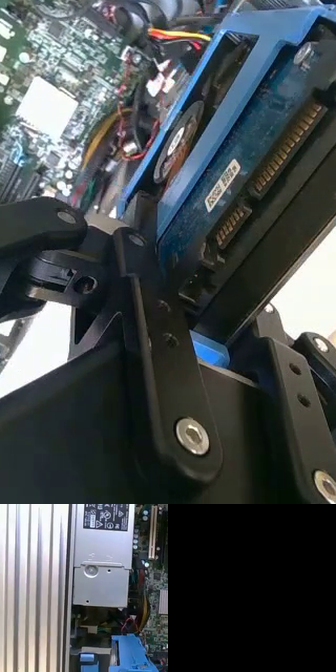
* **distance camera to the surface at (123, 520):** 29.9 cm
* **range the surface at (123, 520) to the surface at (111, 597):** 9.0 cm
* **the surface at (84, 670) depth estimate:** 30.3 cm
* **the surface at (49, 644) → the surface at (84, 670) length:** 19.1 cm
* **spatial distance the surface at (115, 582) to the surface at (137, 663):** 17.8 cm
